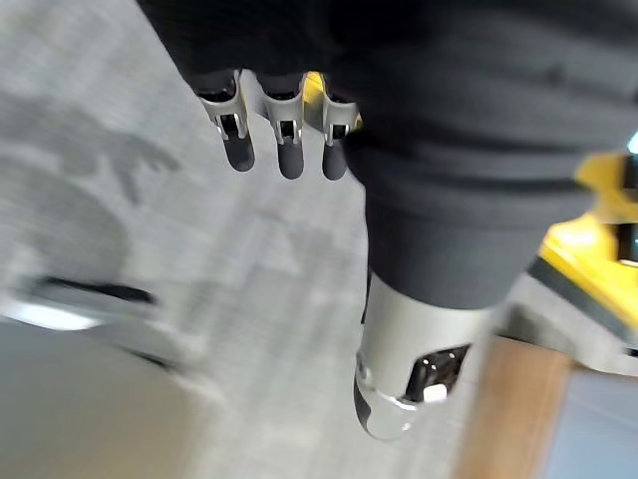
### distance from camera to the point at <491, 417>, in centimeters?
Approx. 78.0 cm

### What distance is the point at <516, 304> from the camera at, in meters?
Approx. 0.895 m

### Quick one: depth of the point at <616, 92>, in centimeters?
Approx. 6.8 cm

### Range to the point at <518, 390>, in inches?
Approx. 29.8 in

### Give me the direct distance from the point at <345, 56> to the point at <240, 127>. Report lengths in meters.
Approx. 0.098 m

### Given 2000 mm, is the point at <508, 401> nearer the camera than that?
Yes

